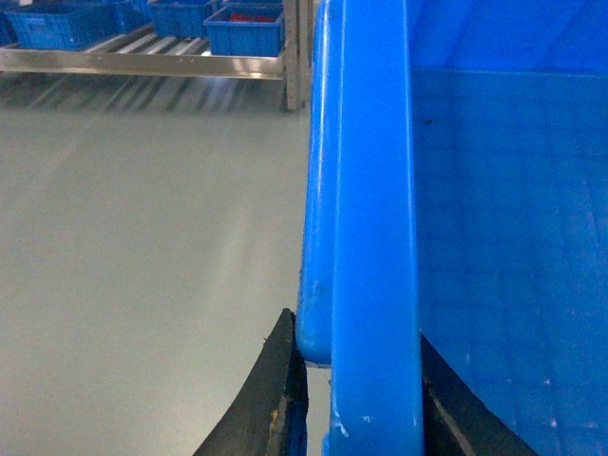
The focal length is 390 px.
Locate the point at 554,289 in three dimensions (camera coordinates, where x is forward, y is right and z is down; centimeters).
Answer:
(23.2, 14.7, 3.2)

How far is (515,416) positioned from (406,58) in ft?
0.661

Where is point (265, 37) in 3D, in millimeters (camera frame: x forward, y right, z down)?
(1639, -204, -863)

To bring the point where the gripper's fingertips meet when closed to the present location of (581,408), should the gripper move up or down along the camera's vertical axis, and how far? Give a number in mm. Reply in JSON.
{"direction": "down", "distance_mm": 74}

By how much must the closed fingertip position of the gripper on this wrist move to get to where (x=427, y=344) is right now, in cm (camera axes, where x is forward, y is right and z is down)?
(-1.9, 1.5, 0.0)

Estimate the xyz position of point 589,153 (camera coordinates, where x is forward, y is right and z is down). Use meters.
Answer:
(0.256, 0.186, -0.057)

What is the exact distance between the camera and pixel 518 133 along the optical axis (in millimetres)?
262

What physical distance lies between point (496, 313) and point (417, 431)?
7.26 inches

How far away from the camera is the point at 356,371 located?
6.5cm

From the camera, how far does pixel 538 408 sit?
8.31 inches

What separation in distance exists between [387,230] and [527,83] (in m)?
0.272

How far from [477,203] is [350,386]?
21.0 centimetres

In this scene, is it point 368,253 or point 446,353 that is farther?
point 446,353

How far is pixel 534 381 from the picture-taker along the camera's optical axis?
21.6cm

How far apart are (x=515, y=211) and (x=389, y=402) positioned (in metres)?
0.216

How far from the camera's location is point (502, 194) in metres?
0.245

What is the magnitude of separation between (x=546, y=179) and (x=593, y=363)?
0.116m

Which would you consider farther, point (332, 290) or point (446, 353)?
point (446, 353)

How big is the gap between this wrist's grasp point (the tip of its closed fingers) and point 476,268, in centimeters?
16.1

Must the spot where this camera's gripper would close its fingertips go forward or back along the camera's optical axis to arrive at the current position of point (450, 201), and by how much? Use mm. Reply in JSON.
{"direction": "forward", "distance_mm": 144}

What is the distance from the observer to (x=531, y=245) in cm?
23.4

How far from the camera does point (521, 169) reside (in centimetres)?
25.2

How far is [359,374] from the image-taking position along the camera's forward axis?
6.4 centimetres

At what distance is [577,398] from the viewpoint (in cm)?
21.6

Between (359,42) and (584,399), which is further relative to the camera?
(584,399)
